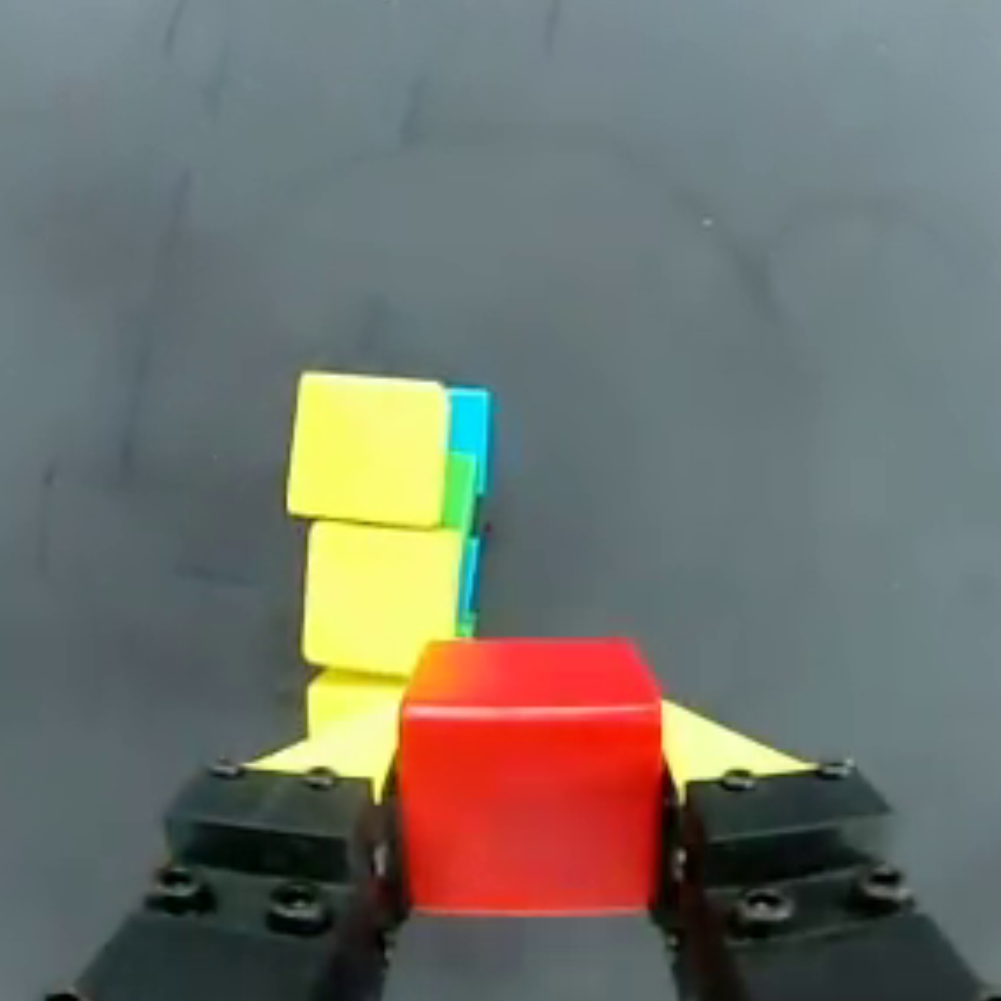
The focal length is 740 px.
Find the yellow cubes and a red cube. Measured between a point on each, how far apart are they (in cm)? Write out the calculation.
Yellow cubes: pixel (379, 593), depth ≈ 14.8 cm
Red cube: pixel (533, 782), depth ≈ 8.2 cm
Gap in the image plane ≈ 3.3 cm
Depth gap = 14.8 − 8.2 = 6.6 cm
Total distance = √(gap in the image plane² + depth gap²) = √(3.3² + 6.6²) = 7.4 cm
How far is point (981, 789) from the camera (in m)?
0.231
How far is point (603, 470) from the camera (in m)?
0.241
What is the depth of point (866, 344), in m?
0.251
